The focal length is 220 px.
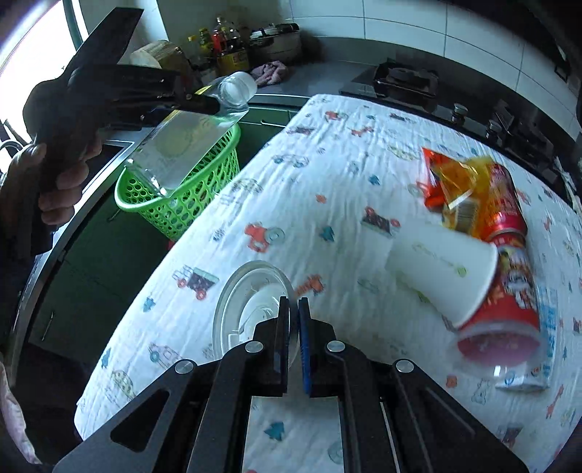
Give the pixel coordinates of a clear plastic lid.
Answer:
(247,302)

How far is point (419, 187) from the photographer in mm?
244

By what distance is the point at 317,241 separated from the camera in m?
0.221

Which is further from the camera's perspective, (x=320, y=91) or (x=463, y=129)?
(x=320, y=91)

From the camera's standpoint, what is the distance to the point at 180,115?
15.6 cm

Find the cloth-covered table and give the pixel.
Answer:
(327, 164)

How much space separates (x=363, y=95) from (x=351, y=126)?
21.0 centimetres

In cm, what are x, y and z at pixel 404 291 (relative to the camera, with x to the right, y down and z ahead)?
(10.3, 4.0, 18.1)

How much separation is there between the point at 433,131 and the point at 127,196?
0.591 metres

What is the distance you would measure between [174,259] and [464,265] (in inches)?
11.03

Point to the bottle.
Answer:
[182, 146]

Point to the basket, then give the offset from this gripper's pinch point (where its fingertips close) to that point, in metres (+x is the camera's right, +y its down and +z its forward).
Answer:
[189, 204], offset (-0.160, -0.105, 0.195)

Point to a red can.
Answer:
[509, 284]

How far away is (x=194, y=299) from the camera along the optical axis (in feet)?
0.675

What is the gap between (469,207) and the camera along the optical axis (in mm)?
145

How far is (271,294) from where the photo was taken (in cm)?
14.0

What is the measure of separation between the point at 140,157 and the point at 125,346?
19.9 centimetres

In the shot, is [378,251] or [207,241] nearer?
[378,251]

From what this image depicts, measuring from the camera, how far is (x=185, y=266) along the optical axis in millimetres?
227

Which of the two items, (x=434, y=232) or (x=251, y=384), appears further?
(x=434, y=232)

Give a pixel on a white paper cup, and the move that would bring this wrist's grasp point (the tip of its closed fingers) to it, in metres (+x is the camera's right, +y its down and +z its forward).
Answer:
[447,269], offset (0.110, -0.021, 0.000)

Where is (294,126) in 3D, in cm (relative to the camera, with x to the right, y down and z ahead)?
(0.7, -21.1, 35.0)

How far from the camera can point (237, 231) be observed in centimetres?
24.2
